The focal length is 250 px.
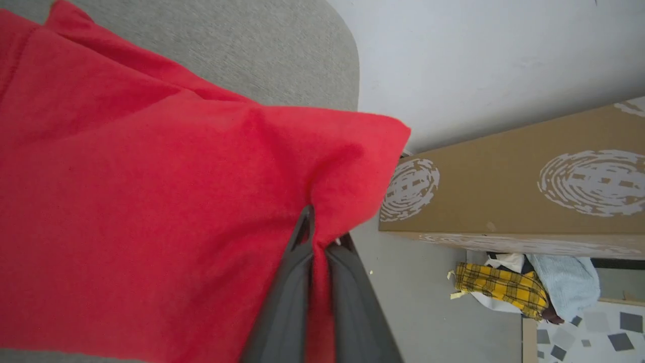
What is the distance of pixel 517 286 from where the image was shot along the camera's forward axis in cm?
81.9

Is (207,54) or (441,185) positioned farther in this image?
(441,185)

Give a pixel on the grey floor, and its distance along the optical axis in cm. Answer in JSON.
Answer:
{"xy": [428, 312], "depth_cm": 87.9}

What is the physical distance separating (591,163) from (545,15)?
11.38 inches

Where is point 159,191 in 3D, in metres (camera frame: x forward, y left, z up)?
(0.126, 0.082, -0.006)

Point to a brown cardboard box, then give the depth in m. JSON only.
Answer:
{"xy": [503, 201], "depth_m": 0.551}

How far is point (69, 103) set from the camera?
12.5 cm

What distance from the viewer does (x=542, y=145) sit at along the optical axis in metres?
0.52

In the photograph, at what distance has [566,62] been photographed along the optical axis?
0.44 metres

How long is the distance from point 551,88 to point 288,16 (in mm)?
572

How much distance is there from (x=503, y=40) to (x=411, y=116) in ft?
0.97

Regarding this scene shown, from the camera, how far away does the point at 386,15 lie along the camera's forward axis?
0.43 meters

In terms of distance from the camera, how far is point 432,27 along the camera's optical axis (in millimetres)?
431

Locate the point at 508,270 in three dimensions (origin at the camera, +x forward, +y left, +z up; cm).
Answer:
(86.9, -67.2, -32.3)

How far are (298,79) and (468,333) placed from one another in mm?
1209

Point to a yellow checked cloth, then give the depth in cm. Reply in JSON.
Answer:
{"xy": [498, 288], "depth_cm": 85.7}

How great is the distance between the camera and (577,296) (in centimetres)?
79.6

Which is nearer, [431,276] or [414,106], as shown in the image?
[414,106]

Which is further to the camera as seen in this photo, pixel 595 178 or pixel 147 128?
pixel 595 178

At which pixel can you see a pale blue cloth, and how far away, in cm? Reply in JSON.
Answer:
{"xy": [569, 285], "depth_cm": 80.3}

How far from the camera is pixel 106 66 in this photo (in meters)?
0.13
